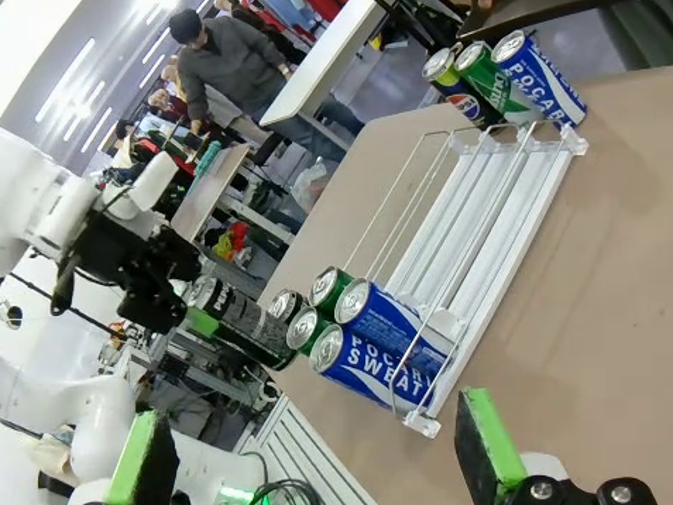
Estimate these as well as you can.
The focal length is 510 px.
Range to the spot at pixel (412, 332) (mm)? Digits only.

506

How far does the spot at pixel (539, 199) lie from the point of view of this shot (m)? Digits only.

0.555

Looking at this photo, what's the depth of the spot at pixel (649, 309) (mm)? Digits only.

377

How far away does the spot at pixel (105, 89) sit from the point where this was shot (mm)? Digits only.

4262

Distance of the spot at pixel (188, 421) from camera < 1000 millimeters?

nope

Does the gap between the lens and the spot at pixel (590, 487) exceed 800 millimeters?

nope

